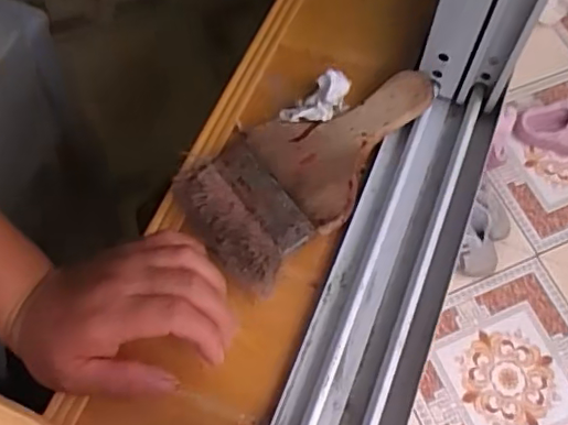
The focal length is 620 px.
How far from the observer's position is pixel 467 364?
125.5cm

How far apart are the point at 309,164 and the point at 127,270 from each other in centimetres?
13.9

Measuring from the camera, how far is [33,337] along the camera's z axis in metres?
0.35

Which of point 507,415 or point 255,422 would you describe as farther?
point 507,415

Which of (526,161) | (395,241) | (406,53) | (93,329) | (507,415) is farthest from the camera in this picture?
(526,161)

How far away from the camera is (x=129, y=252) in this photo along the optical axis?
370mm

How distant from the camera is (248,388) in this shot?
371 millimetres

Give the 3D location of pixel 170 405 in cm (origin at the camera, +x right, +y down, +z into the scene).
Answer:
(-6.7, 11.4, 36.6)

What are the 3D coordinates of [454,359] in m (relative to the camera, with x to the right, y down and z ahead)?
(0.352, 0.303, 1.259)

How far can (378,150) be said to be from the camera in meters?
0.44

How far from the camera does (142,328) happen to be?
1.109 feet

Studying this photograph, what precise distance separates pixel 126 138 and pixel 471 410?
101.3cm

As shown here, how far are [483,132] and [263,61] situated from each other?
0.18m

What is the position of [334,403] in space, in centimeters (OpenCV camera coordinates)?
(3.0, 11.4, 36.8)

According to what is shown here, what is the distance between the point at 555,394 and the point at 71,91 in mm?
1291

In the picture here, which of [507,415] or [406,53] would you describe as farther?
[507,415]

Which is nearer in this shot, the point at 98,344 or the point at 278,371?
the point at 98,344

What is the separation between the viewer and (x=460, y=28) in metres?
0.40

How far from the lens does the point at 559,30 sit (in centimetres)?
158.6

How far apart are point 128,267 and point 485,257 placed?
1.12m

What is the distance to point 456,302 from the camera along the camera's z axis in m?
1.32

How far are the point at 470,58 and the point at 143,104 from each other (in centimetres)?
126.6

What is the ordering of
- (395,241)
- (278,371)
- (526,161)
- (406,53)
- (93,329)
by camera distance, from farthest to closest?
(526,161), (406,53), (395,241), (278,371), (93,329)
